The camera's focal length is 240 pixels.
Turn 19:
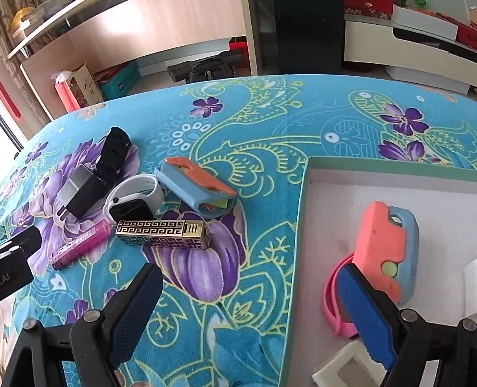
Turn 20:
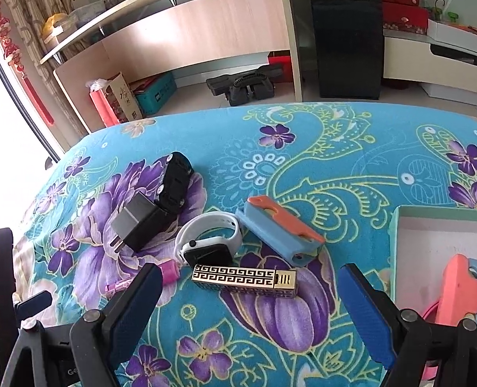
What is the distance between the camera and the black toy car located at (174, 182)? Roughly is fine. Roughly 25 centimetres.
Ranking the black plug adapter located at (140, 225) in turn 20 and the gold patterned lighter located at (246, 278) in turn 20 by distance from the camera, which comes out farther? The black plug adapter.
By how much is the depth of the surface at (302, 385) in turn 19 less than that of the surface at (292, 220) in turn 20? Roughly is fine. 8 centimetres.
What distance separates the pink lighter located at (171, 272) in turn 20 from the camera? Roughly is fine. Roughly 20 centimetres.
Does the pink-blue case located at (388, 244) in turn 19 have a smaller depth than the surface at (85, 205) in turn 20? Yep.
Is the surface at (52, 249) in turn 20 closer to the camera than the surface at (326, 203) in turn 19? Nope.
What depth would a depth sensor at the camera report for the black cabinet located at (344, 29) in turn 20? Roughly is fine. Roughly 82 centimetres.
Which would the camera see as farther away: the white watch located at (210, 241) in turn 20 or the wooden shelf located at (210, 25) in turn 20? The wooden shelf.
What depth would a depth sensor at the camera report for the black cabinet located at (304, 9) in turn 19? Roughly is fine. Roughly 82 centimetres.
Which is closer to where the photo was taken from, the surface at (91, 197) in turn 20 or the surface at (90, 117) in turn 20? The surface at (91, 197) in turn 20.
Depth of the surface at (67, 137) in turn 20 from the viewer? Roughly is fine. Roughly 122 centimetres.
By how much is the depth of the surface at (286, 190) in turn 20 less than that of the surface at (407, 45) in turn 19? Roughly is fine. 60 centimetres.
